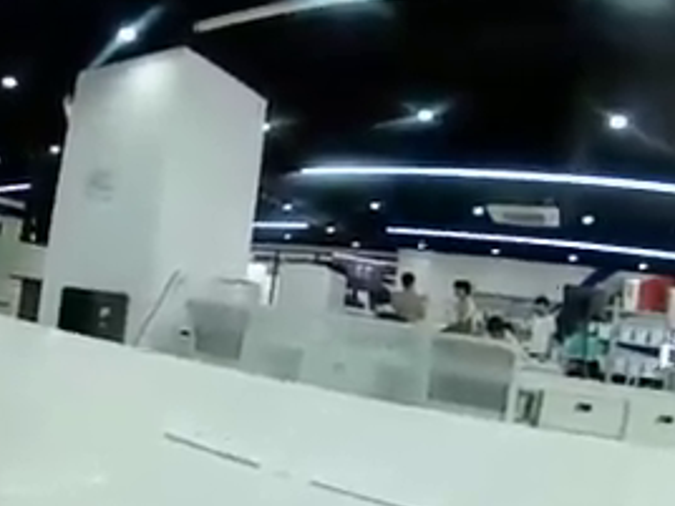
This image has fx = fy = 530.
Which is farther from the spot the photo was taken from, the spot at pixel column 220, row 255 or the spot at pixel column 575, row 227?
the spot at pixel column 575, row 227

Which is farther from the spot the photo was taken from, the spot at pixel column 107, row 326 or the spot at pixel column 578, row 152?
the spot at pixel column 578, row 152

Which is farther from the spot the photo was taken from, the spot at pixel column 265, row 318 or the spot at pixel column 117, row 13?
the spot at pixel column 117, row 13

